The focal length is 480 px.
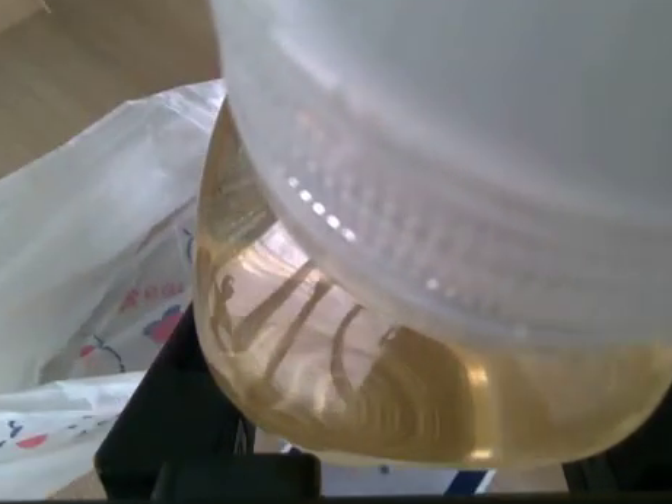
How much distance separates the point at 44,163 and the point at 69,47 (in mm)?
235

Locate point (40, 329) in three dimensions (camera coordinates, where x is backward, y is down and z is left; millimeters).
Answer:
(-340, 55, 209)

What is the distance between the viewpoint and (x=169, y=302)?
1.159 ft

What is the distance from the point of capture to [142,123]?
39.0 cm

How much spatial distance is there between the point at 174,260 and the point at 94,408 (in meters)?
0.16

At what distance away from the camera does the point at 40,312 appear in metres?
0.34

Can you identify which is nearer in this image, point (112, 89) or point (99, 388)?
point (99, 388)

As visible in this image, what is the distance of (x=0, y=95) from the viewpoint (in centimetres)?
49.6

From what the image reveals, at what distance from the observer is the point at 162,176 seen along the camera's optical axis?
38.5cm

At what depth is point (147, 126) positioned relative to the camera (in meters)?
0.39

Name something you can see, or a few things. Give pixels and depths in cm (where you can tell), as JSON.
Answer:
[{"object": "bottle", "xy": [449, 281]}, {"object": "bag", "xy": [43, 325], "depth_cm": 34.2}]

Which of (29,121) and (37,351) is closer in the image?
(37,351)

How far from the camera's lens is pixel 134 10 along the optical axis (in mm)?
560

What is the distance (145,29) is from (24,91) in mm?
143

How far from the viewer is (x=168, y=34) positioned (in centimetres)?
53.2

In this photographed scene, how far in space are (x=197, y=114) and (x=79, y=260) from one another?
0.482ft

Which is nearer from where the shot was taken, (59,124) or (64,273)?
(64,273)

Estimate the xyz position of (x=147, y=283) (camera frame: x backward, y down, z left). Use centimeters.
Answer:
(-36.3, 2.4, 14.2)
